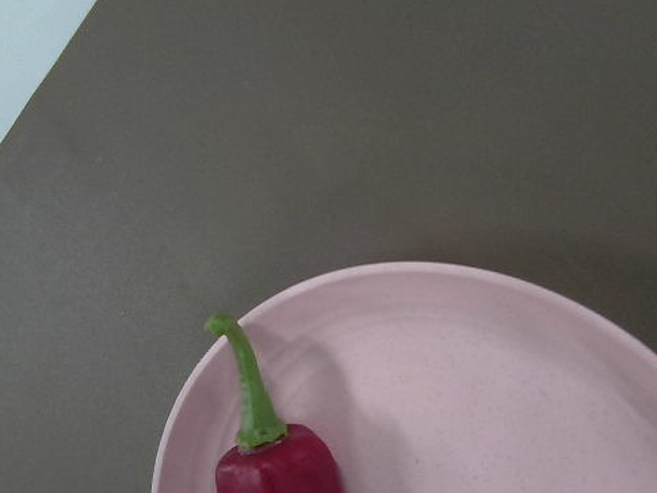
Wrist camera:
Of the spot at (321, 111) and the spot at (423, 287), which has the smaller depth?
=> The spot at (423, 287)
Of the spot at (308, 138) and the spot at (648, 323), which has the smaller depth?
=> The spot at (648, 323)
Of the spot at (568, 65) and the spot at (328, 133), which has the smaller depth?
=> The spot at (568, 65)
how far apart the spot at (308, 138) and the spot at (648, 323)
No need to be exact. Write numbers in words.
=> Thirteen centimetres
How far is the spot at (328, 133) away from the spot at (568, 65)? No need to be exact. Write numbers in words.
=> Eight centimetres
